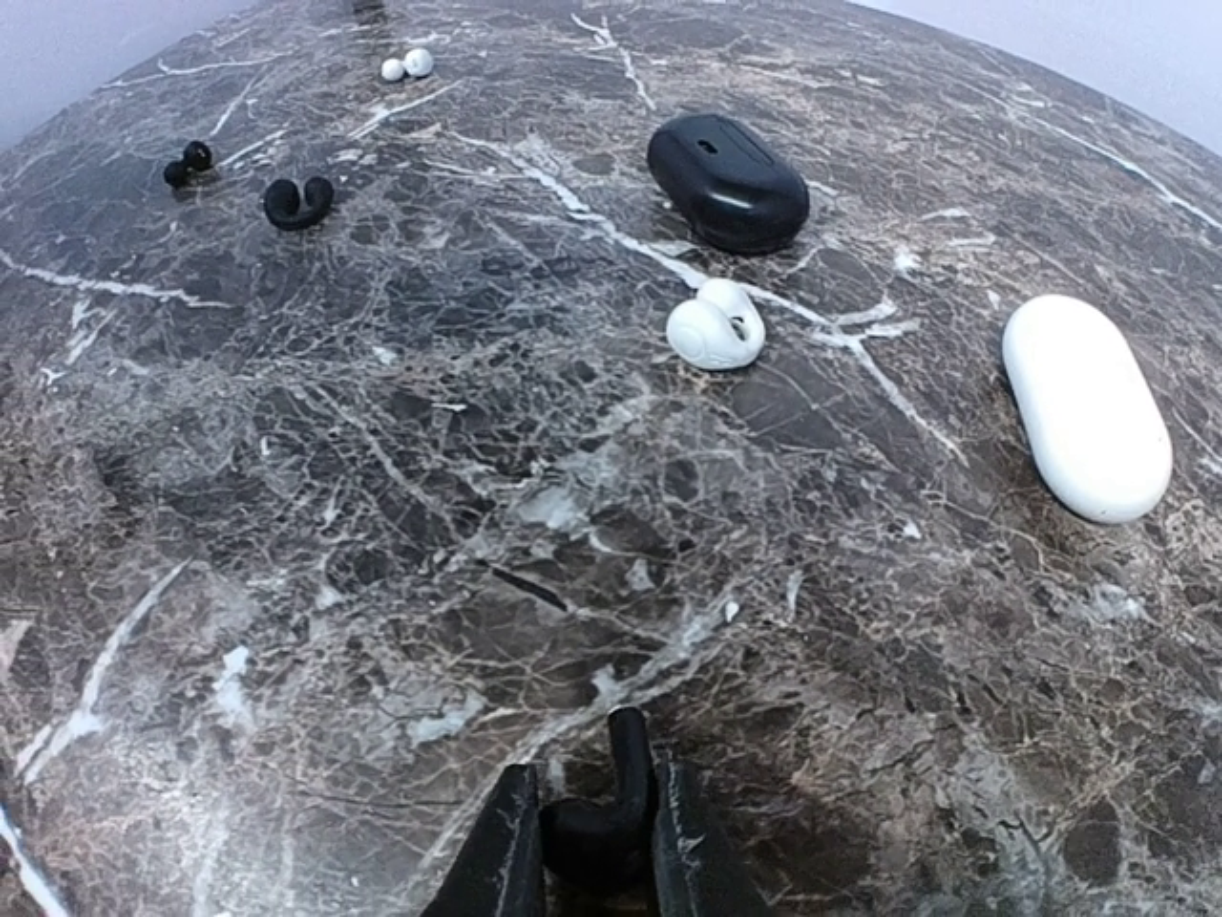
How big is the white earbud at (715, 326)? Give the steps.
Actual size ≈ 2.0 cm
Endpoints: (692, 300), (747, 364)
Size in pixels = √((747 - 692)² + (364 - 300)²) = 84 px
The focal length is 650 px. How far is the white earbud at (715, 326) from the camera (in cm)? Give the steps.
Distance = focal length × actual size / size in pixels = 650 × 2.0 / 84 = 15.5 cm
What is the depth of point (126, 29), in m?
0.46
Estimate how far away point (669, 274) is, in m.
0.18
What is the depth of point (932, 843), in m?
0.09
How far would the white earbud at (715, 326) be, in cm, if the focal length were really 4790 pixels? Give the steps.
Distance = focal length × actual size / size in pixels = 4790 × 2.0 / 84 = 114.0 cm
